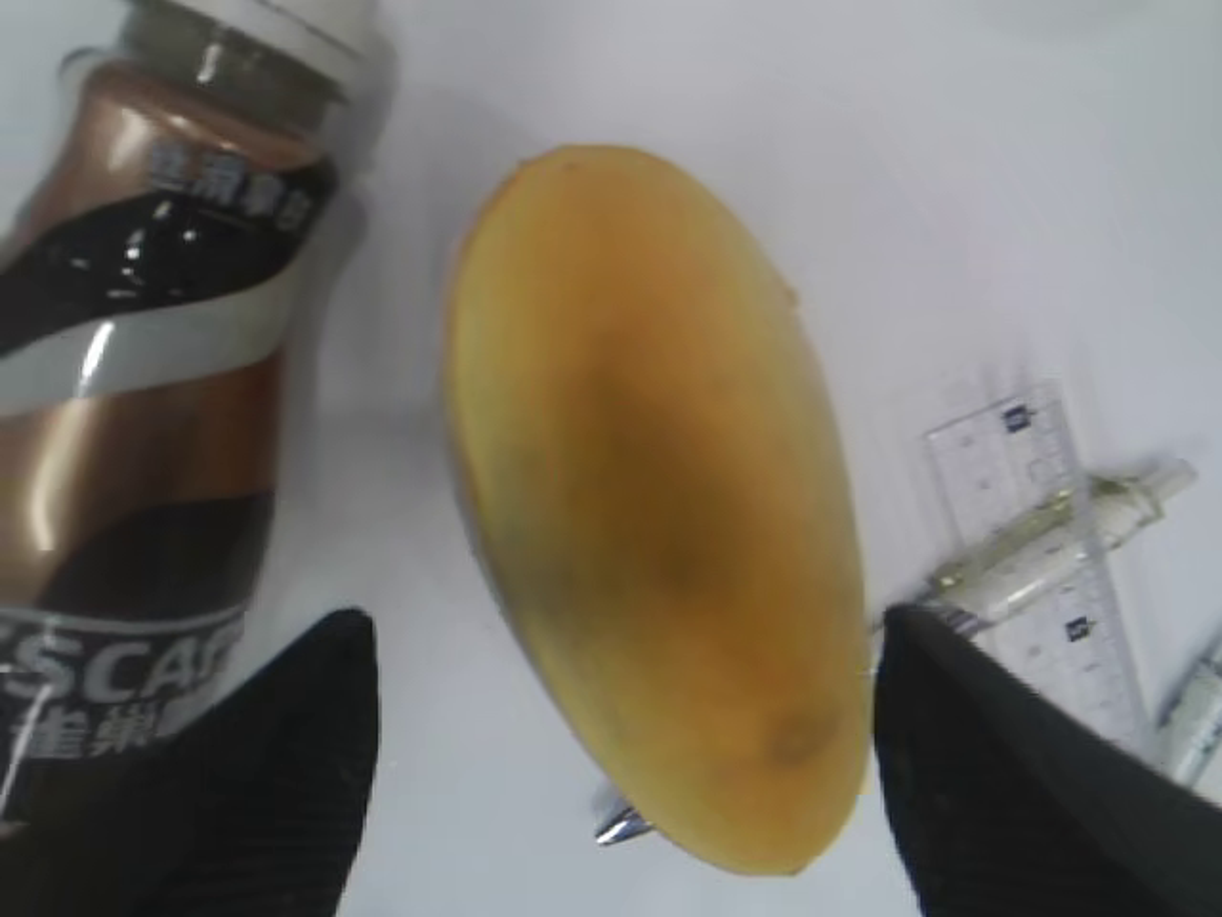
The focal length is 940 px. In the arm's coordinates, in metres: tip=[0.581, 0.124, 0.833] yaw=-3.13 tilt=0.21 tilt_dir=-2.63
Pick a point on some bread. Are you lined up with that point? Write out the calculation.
Bread: pixel (650, 505)
Where the gripper would land: (619, 646)
Gap right in the picture ≈ 0.003 m
Gap up in the picture ≈ 0.021 m
Picture right, in the arm's axes = (cos(yaw), sin(yaw)) = (cos(-3.13), sin(-3.13)) = (-1.000, -0.012)
Picture up, in the arm's axes = (-sin(yaw), cos(yaw)) = (0.012, -1.000)
Move = gap right × picture right + gap up × picture up = 0.003 × (-1.000, -0.012) + 0.021 × (0.012, -1.000) = (-0.003, -0.021) m
Target = tip + move = (0.581, 0.124) + (-0.003, -0.021) = (0.578, 0.103) m
Length of the move = √((-0.003)² + (-0.021)²) = 0.021 m
Lined up (within 0.02 m)? 0.021 ≥ 0.02, so no
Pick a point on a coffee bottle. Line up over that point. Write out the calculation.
Coffee bottle: pixel (163, 365)
Where the gripper would land: (619, 646)
Gap right in the picture ≈ -0.059 m
Gap up in the picture ≈ 0.038 m
Picture right, in the arm's axes = (cos(yaw), sin(yaw)) = (cos(-3.13), sin(-3.13)) = (-1.000, -0.012)
Picture up, in the arm's axes = (-sin(yaw), cos(yaw)) = (0.012, -1.000)
Move = gap right × picture right + gap up × picture up = -0.059 × (-1.000, -0.012) + 0.038 × (0.012, -1.000) = (0.059, -0.037) m
Target = tip + move = (0.581, 0.124) + (0.059, -0.037) = (0.640, 0.087) m
Length of the move = √(0.059² + (-0.037)²) = 0.070 m
Lined up to begin with (within 0.02 m)? 0.070 ≥ 0.02, so no
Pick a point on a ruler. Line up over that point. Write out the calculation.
Ruler: pixel (1032, 554)
Where the gripper would land: (619, 646)
Gap right in the picture ≈ 0.095 m
Gap up in the picture ≈ -0.013 m, after correcting for the viewing angle (in raw pixels, the point is above the landing spot)
Picture right, in the arm's axes = (cos(yaw), sin(yaw)) = (cos(-3.13), sin(-3.13)) = (-1.000, -0.012)
Picture up, in the arm's axes = (-sin(yaw), cos(yaw)) = (0.012, -1.000)
Move = gap right × picture right + gap up × picture up = 0.095 × (-1.000, -0.012) + (-0.013) × (0.012, -1.000) = (-0.095, 0.012) m
Target = tip + move = (0.581, 0.124) + (-0.095, 0.012) = (0.486, 0.136) m
Length of the move = √((-0.095)² + 0.012²) = 0.096 m
Lined up to begin with (within 0.02 m)? 0.096 ≥ 0.02, so no
